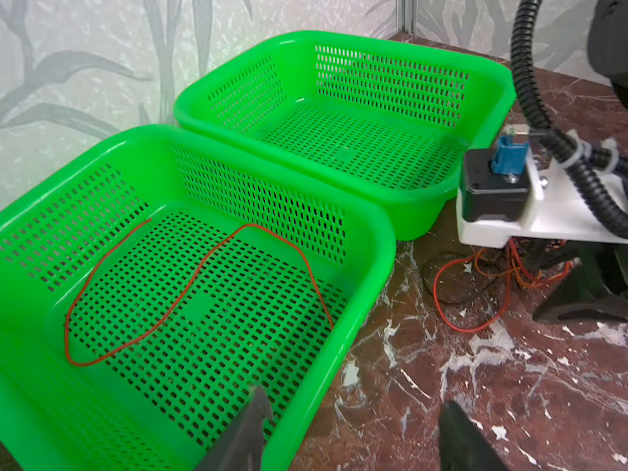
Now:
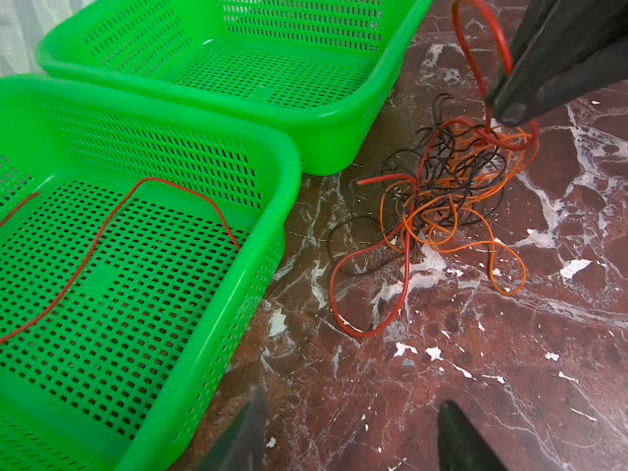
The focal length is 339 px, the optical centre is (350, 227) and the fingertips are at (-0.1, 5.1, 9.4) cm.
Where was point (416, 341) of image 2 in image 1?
[482, 417]
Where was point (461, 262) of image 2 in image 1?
[529, 344]
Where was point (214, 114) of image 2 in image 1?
[321, 183]
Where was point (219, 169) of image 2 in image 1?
[313, 225]
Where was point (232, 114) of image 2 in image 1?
[336, 186]
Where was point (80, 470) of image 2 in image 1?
out of view
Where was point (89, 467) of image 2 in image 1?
out of view
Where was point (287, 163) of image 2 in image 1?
[384, 238]
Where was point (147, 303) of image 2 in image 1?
[238, 335]
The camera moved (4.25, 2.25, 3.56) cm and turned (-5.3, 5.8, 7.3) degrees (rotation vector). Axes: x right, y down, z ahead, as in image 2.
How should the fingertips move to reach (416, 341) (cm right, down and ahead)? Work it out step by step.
Same point in image 1: (482, 417)
Lens distortion: small
With the camera's turn undone = (482, 417) rotated by (5.3, -5.8, -7.3) degrees = (458, 358)
Disparity in x = 458 - 416 = 42 px
Pixels from centre = 458 - 350 = 108 px
Depth = (focal length × move right - pixels from centre × move ahead) / disparity = (339 × 4.25 - 108 × 3.56) / 42 = (1440.75 - 384.48) / 42 = 1056.27 / 42 = 25.1 cm
Right of the camera ≈ 4.9 cm
Down from the camera ≈ 8.0 cm
From the fingertips = (right, down, depth) - fingertips = (4.9, 8.0, 25.1) - (-0.1, 5.1, 9.4) = (5.0, 2.9, 15.7) cm
Would closing now pinch that exact spot? no
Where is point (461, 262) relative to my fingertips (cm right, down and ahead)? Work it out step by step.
Same point in image 1: (529, 344)
Lens distortion: small
With the camera's turn undone = (529, 344) rotated by (5.3, -5.8, -7.3) degrees = (494, 286)
Disparity in x = 494 - 461 = 33 px
Pixels from centre = 494 - 350 = 144 px
Depth = (focal length × move right - pixels from centre × move ahead) / disparity = (339 × 4.25 - 144 × 3.56) / 33 = (1440.75 - 512.64) / 33 = 928.11 / 33 = 28.1 cm
Right of the camera ≈ 9.2 cm
Down from the camera ≈ 2.7 cm
From the fingertips = (right, down, depth) - fingertips = (9.2, 2.7, 28.1) - (-0.1, 5.1, 9.4) = (9.3, -2.4, 18.7) cm
Would closing now pinch that exact spot? no
